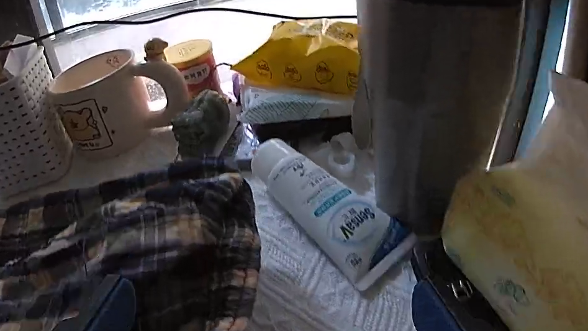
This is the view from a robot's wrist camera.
Provide the 3D position vector of the white tube in the camera's frame, axes x right, y down, z forward, in cm. Answer: (3.3, 2.0, 22.9)
Report the vector from the camera to the steel tumbler as three numbers in cm, with axes x right, y down, z forward. Answer: (7.2, -4.3, 15.7)
Locate the yellow tissue pack in 3D relative to the camera. Output x, y, z in cm, where the axes are x right, y down, z forward. Answer: (12.9, 3.2, 13.1)
